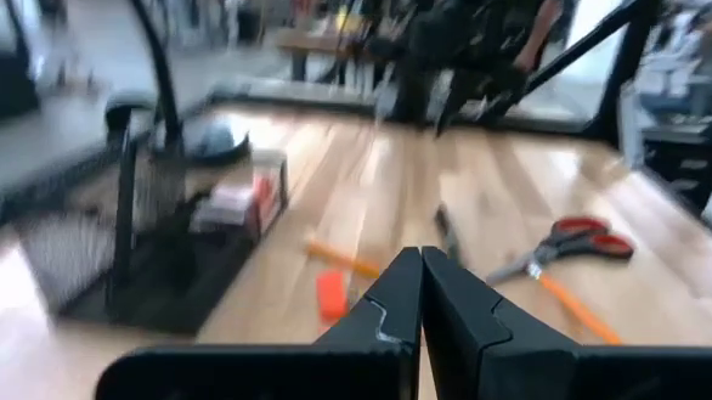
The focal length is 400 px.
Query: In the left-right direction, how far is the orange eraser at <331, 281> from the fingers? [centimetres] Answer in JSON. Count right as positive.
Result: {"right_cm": -6.0}
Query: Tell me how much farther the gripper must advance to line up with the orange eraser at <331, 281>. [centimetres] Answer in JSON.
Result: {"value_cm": 18.1}
